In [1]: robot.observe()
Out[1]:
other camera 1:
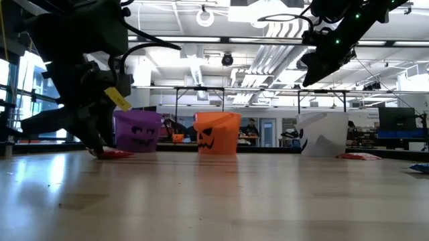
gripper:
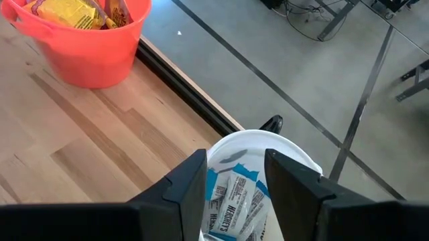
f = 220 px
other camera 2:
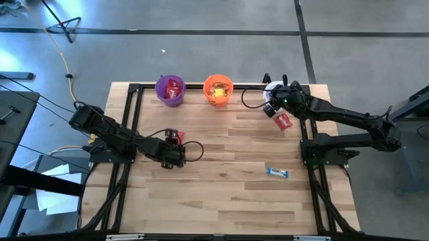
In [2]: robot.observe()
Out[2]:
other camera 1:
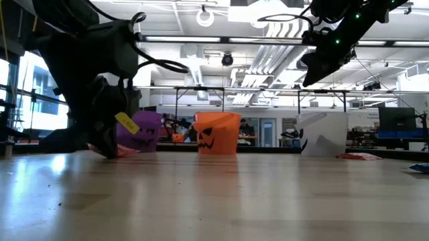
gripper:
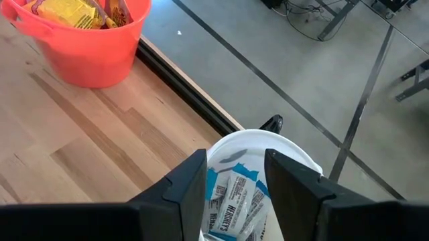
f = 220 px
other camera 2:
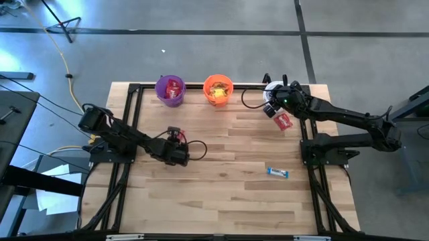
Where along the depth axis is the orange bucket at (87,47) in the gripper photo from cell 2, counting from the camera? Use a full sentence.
The camera's distance to the orange bucket at (87,47) in the gripper photo from cell 2 comes out to 0.23 m.
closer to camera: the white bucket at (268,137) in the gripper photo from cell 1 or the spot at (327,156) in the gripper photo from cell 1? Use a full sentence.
The white bucket at (268,137) in the gripper photo from cell 1 and the spot at (327,156) in the gripper photo from cell 1 differ in depth, and the closer of them is the white bucket at (268,137) in the gripper photo from cell 1.
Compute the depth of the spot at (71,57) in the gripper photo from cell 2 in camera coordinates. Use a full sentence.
The scene depth at the spot at (71,57) in the gripper photo from cell 2 is 0.24 m.
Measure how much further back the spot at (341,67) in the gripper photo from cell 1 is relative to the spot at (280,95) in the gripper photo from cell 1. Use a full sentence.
From the camera, the spot at (341,67) in the gripper photo from cell 1 is more distant than the spot at (280,95) in the gripper photo from cell 1 by 0.65 m.
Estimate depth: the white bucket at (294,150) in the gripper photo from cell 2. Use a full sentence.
The distance from the camera to the white bucket at (294,150) in the gripper photo from cell 2 is 0.24 m.
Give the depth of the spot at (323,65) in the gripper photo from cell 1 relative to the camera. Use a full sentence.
Relative to the camera, the spot at (323,65) in the gripper photo from cell 1 sits at a depth of 2.35 m.
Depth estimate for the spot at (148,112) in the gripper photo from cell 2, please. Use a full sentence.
Relative to the camera, the spot at (148,112) in the gripper photo from cell 2 sits at a depth of 0.32 m.
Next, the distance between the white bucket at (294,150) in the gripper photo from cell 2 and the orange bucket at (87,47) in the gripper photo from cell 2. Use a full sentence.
The distance of the white bucket at (294,150) in the gripper photo from cell 2 from the orange bucket at (87,47) in the gripper photo from cell 2 is about 0.25 m.
